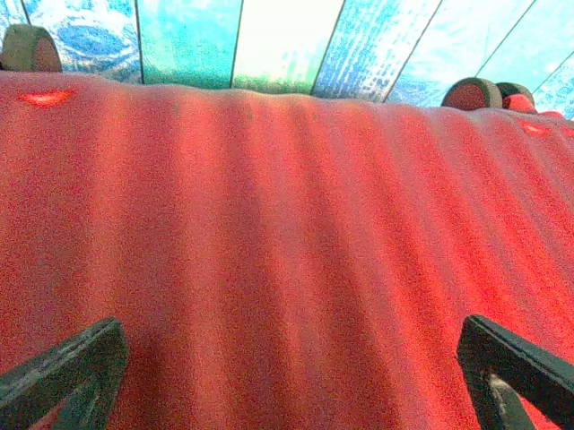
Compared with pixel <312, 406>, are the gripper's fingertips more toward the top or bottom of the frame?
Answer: top
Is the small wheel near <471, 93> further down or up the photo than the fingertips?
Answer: up
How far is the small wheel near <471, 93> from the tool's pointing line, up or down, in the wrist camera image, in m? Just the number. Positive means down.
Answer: -0.034
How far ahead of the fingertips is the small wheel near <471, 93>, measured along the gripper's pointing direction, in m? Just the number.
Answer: 0.219
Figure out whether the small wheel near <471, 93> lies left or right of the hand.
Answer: right
